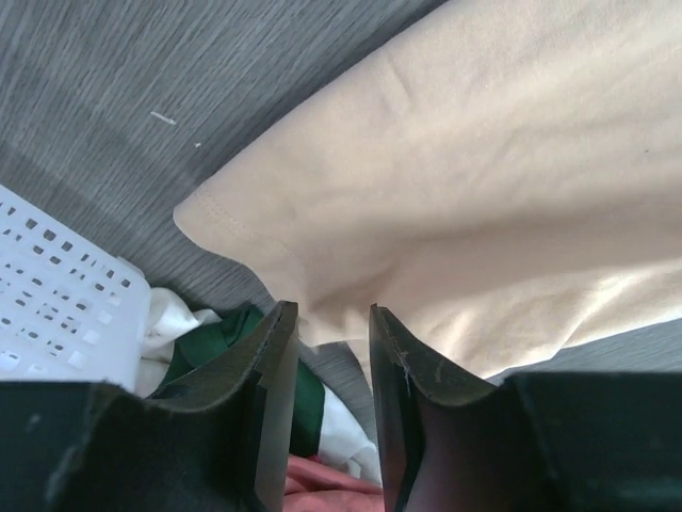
**Along the gripper's forward direction, how far do the fingertips have left to the basket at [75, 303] in cm? Return JSON.**
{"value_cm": 2.6}

**Give the horizontal offset in the image from the fingertips to the red cloth at [315, 488]. Give it in cm. Return JSON. Use signs: + is left.**
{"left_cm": 1.3}

**What is the fingertip distance to the tan cloth at [480, 184] in cm? Return JSON.**
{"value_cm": 9.2}

**How far do I need to slide sideways to line up with the basket in cm? Return JSON. Positive means left.**
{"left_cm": 11.9}

